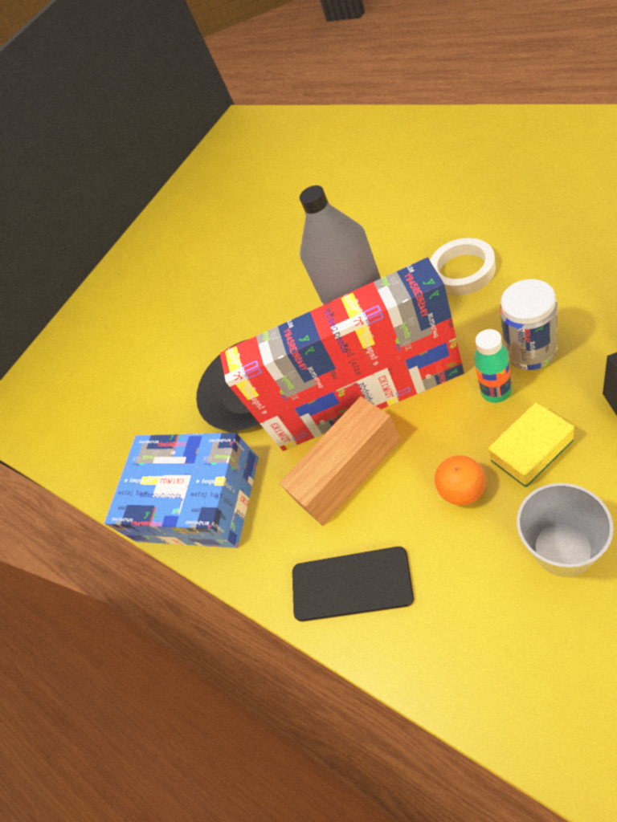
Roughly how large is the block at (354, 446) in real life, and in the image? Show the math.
True span ≈ 16.6 cm
Edges: (300, 505), (386, 413)
Span in the image = sqrt((386 - 300)^2 + (505 - 413)^2) = 126 px
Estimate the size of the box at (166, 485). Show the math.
True span ≈ 19.5 cm
Edges: (118, 483), (249, 491)
Span in the image = sqrt((249 - 118)^2 + (491 - 483)^2) = 131 px
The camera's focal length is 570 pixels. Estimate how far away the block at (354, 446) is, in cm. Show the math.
Distance from the camera = focal length * true span / span in the image = 570 * 16.6 / 126 = 75.1 cm
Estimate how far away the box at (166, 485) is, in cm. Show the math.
Distance from the camera = focal length * true span / span in the image = 570 * 19.5 / 131 = 84.8 cm
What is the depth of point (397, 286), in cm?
70.4
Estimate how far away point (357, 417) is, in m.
0.77
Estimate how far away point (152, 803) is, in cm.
59.3
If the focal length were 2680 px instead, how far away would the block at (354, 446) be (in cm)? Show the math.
Distance from the camera = focal length * true span / span in the image = 2680 * 16.6 / 126 = 353.1 cm
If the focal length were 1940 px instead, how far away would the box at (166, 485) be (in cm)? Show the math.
Distance from the camera = focal length * true span / span in the image = 1940 * 19.5 / 131 = 288.8 cm
